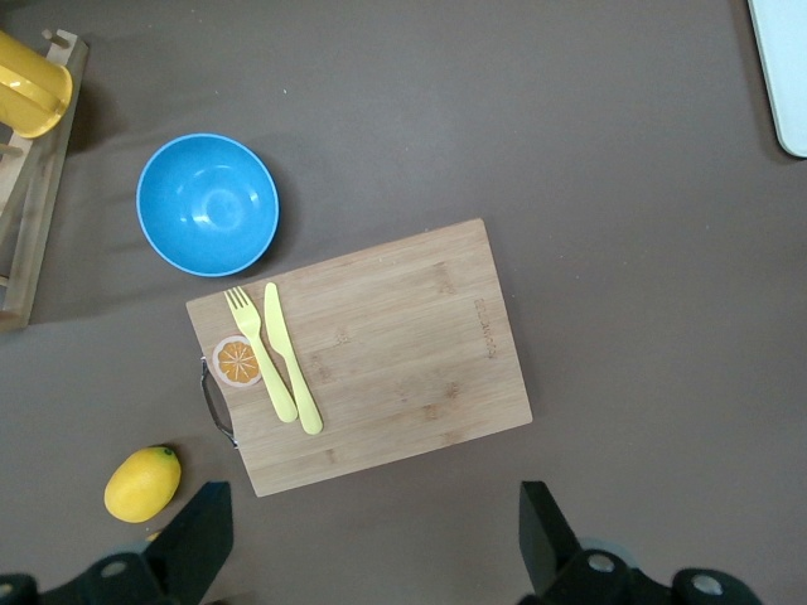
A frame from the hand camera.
the orange at (233, 358) grip opening (m): 0.046
viewer distance to the orange at (233, 358) (m): 0.525
the cutting board depth estimate (m): 0.528
